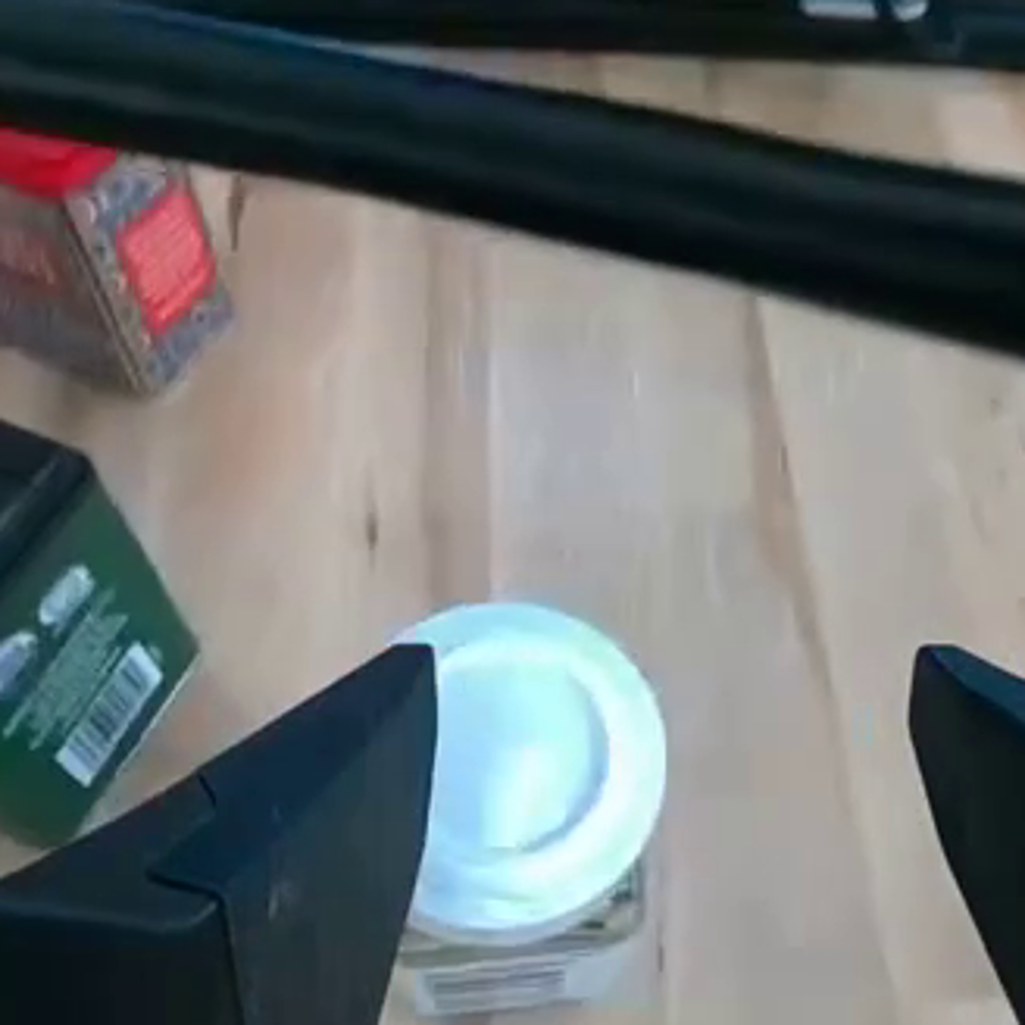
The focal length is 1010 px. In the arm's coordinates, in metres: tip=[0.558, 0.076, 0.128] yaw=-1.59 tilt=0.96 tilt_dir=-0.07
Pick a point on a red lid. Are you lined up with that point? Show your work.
Red lid: pixel (26, 167)
Spot straight below the gripper: (587, 948)
Error right in the image ≈ -0.133 m
Error up in the image ≈ 0.143 m
Image right, in the arm's axes = (cos(yaw), sin(yaw)) = (cos(-1.59), sin(-1.59)) = (-0.019, -1.000)
Image up, in the arm's axes = (-sin(yaw), cos(yaw)) = (1.000, -0.019)
Move = error right × image right + error up × image up = -0.133 × (-0.019, -1.000) + 0.143 × (1.000, -0.019) = (0.146, 0.130) m
Goal = tip + move = (0.558, 0.076) + (0.146, 0.130) = (0.704, 0.206) m
Length of the move = √(0.146² + 0.130²) = 0.195 m
Lined up (within 0.02 m)? 0.195 ≥ 0.02, so no
